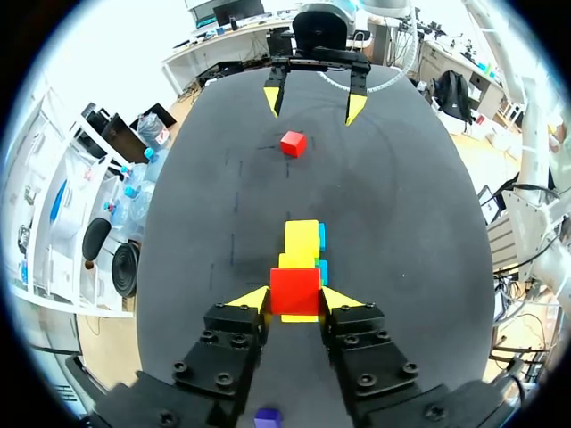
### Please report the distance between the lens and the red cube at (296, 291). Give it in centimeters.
11.8

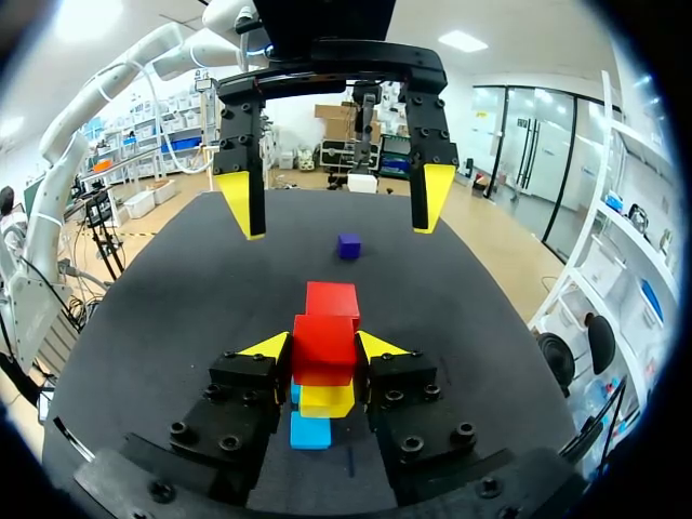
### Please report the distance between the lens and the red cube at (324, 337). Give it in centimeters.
10.3

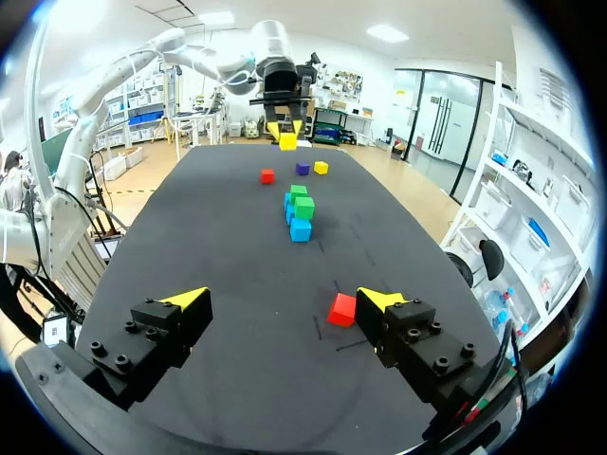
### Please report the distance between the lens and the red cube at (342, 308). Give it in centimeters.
21.5

